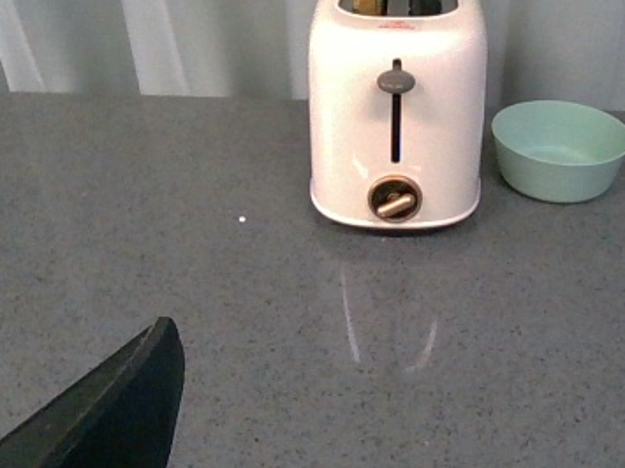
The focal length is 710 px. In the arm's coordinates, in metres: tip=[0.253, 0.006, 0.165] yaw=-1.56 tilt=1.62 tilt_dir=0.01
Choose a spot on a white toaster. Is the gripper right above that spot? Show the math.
White toaster: pixel (398, 104)
Going straight down, the gripper lands: below the picture
Gap right in the picture ≈ -0.001 m
Gap up in the picture ≈ 0.366 m
Picture right, in the arm's axes = (cos(yaw), sin(yaw)) = (cos(-1.56), sin(-1.56)) = (0.011, -1.000)
Picture up, in the arm's axes = (-sin(yaw), cos(yaw)) = (1.000, 0.011)
Move = gap right × picture right + gap up × picture up = -0.001 × (0.011, -1.000) + 0.366 × (1.000, 0.011) = (0.366, 0.005) m
Target = tip + move = (0.253, 0.006) + (0.366, 0.005) = (0.619, 0.011) m
Distance to move = √(0.366² + 0.005²) = 0.366 m
Lined up (within 0.02 m)? 0.366 ≥ 0.02, so no
